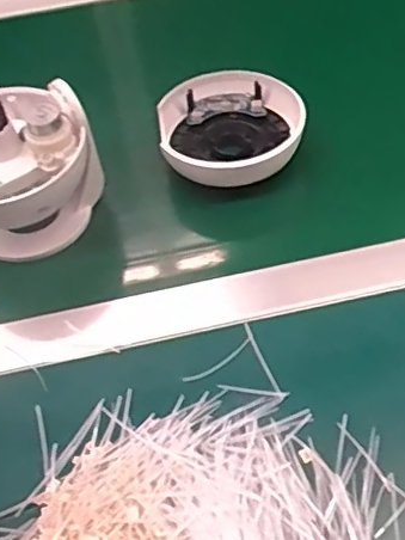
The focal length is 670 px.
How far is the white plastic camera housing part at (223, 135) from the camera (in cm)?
53.7
